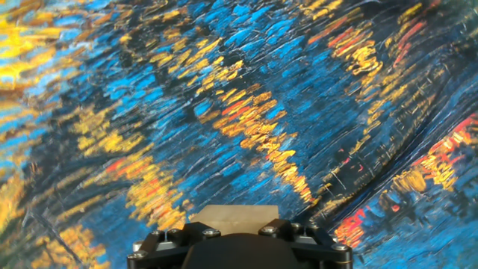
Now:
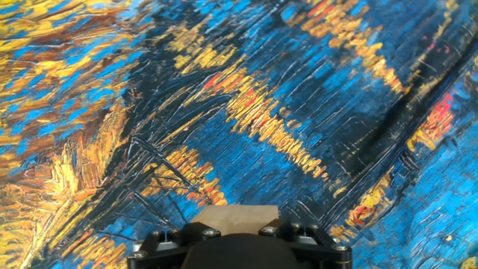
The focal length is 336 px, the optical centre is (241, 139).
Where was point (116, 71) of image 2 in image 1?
[18, 145]
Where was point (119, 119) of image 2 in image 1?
[16, 191]
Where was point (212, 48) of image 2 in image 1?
[118, 134]
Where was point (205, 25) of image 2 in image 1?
[113, 110]
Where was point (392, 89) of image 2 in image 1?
[300, 197]
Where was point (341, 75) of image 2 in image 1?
[249, 177]
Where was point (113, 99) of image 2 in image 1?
[12, 171]
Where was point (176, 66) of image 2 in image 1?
[79, 147]
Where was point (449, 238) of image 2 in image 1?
out of view
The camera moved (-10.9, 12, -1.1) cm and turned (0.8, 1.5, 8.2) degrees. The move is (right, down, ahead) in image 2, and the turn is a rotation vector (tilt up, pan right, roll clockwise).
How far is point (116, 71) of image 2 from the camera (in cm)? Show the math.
In image 1: (18, 145)
Lens distortion: small
With the camera's turn undone = (18, 145) rotated by (-0.8, -1.5, -8.2) degrees = (8, 183)
Disparity in y = 183 - 71 = 112 px
Pixels from centre = 183 - 139 = 44 px
Depth = (focal length × move down - pixels from centre × move ahead) / disparity = (336 × 12 - 44 × (-1.1)) / 112 = (4032 - (-48.4)) / 112 = 4080.4 / 112 = 36.4 cm
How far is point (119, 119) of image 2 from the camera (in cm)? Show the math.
In image 1: (16, 191)
Lens distortion: small
With the camera's turn undone = (16, 191) rotated by (-0.8, -1.5, -8.2) degrees = (13, 230)
Disparity in y = 230 - 119 = 111 px
Pixels from centre = 230 - 139 = 91 px
Depth = (focal length × move down - pixels from centre × move ahead) / disparity = (336 × 12 - 91 × (-1.1)) / 111 = (4032 - (-100.1)) / 111 = 4132.1 / 111 = 37.2 cm
